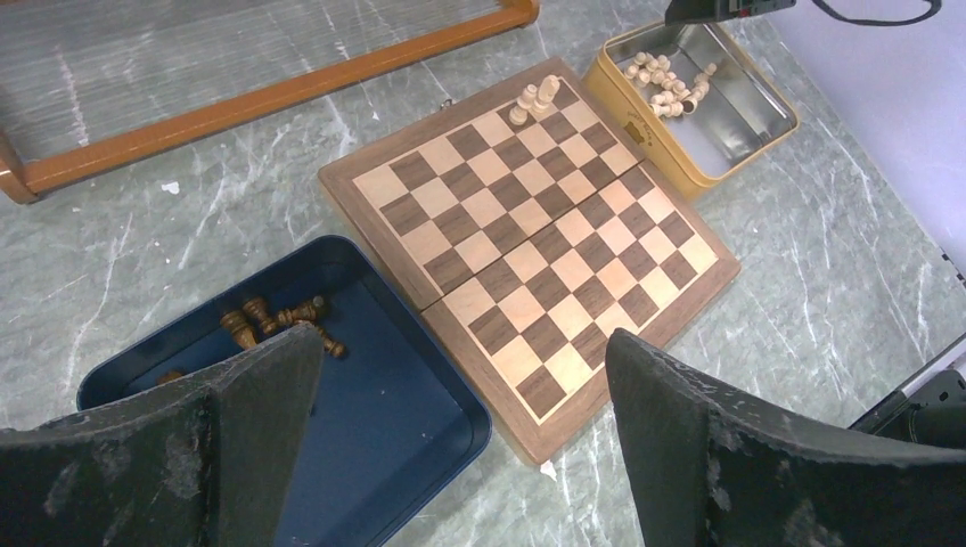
The navy tray at <377, 423> closer than 0.1 meters to the fingertips? Return a boolean.
=> false
